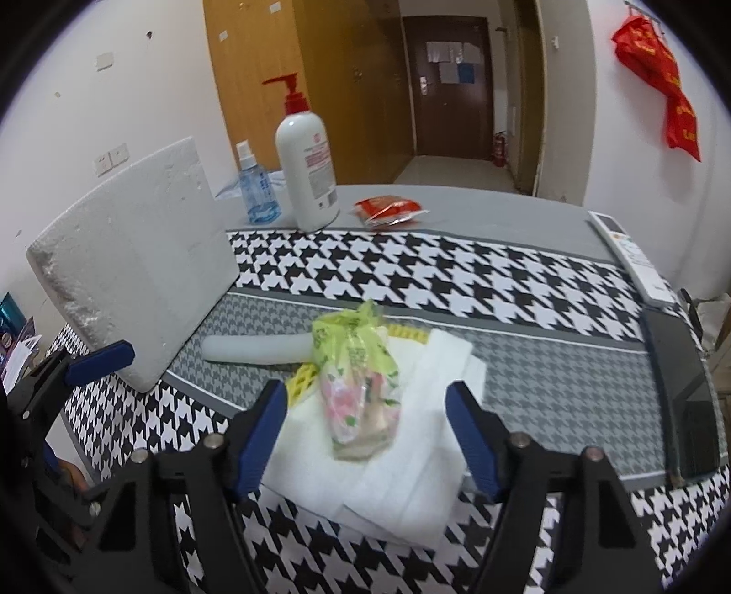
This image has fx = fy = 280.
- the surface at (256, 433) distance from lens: 80 mm
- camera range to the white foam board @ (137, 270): 161 mm
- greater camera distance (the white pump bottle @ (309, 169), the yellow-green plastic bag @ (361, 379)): the white pump bottle
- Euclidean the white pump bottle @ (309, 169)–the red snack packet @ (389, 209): 102 mm
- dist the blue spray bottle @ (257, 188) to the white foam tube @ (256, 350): 272 mm
